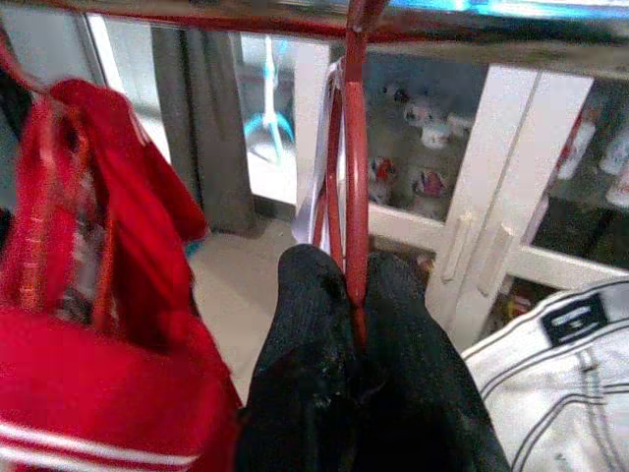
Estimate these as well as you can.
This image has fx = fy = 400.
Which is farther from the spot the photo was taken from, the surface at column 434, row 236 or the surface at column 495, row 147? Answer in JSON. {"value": "surface at column 434, row 236"}
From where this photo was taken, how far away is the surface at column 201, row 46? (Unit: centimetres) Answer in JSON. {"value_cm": 92.9}
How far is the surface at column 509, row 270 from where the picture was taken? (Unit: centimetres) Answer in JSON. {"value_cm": 66.9}
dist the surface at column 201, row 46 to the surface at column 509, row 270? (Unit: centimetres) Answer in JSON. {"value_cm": 82.4}
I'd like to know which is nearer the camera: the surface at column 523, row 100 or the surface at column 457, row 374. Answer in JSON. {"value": "surface at column 457, row 374"}
